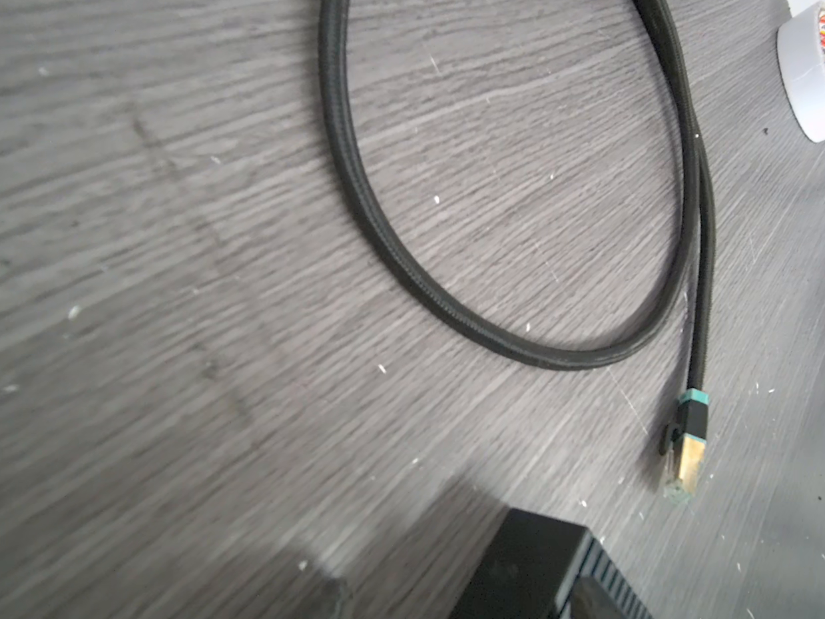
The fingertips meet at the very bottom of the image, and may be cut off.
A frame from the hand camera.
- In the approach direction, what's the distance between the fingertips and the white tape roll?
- 31 centimeters
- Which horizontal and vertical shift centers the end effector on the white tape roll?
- Right: 26 centimeters / up: 11 centimeters
